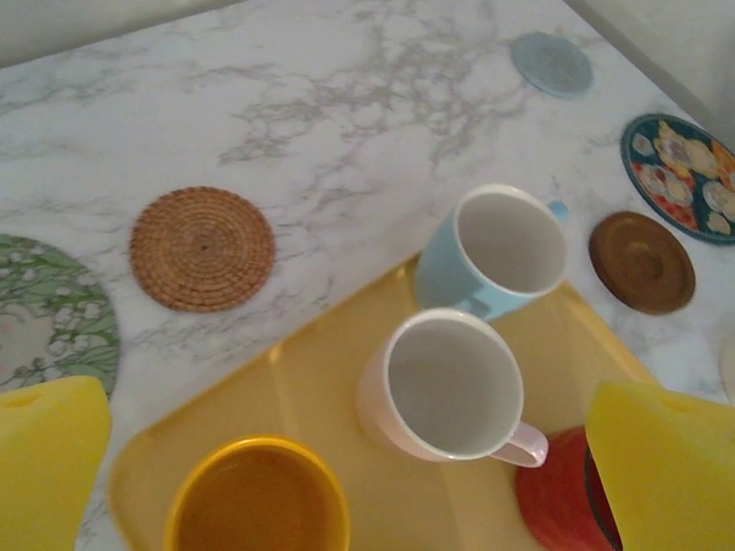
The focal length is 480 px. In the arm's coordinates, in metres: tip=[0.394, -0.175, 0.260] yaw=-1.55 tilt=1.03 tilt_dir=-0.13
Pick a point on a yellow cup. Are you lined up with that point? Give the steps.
Yellow cup: at (262, 493)
Going straight down, the gripper lands at: (258, 477)
Offset right in the image ≈ 0.003 m
Offset up in the image ≈ -0.009 m
Image right, in the arm's axes = (cos(yaw), sin(yaw)) = (cos(-1.55), sin(-1.55)) = (0.021, -1.000)
Image up, in the arm's axes = (-sin(yaw), cos(yaw)) = (1.000, 0.021)
Move = offset right × image right + offset up × image up = 0.003 × (0.021, -1.000) + (-0.009) × (1.000, 0.021) = (-0.009, -0.003) m
New position = tip + move = (0.394, -0.175) + (-0.009, -0.003) = (0.385, -0.178) m
Length of the move = √((-0.009)² + (-0.003)²) = 0.009 m
Lined up (within 0.02 m)? 0.009 < 0.02, so yes
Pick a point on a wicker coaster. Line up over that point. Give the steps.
Wicker coaster: at (202, 243)
Going straight down, the gripper lands at: (258, 477)
Offset right in the image ≈ -0.057 m
Offset up in the image ≈ 0.162 m
Image right, in the arm's axes = (cos(yaw), sin(yaw)) = (cos(-1.55), sin(-1.55)) = (0.021, -1.000)
Image up, in the arm's axes = (-sin(yaw), cos(yaw)) = (1.000, 0.021)
Move = offset right × image right + offset up × image up = -0.057 × (0.021, -1.000) + 0.162 × (1.000, 0.021) = (0.161, 0.060) m
New position = tip + move = (0.394, -0.175) + (0.161, 0.060) = (0.555, -0.115) m
Length of the move = √(0.161² + 0.060²) = 0.172 m
Already lined up (within 0.02 m)? 0.172 ≥ 0.02, so no
